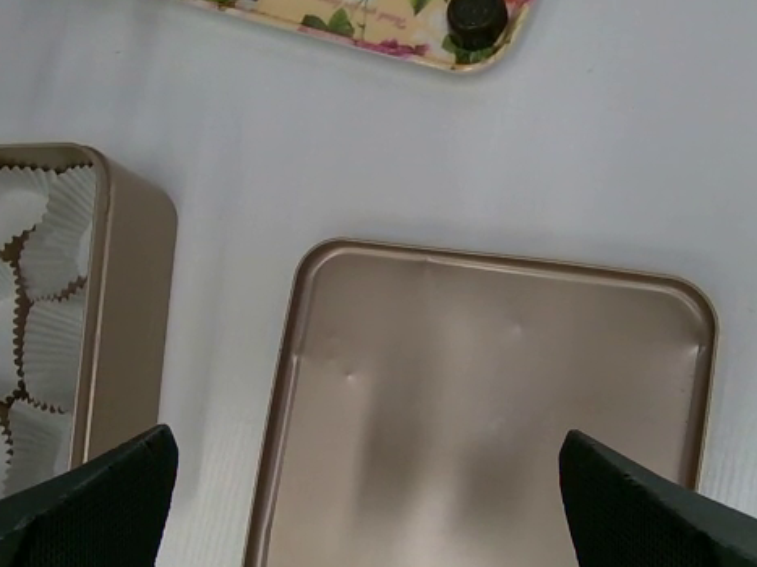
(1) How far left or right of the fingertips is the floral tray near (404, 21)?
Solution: right by 15 mm
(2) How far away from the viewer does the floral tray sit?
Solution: about 306 mm
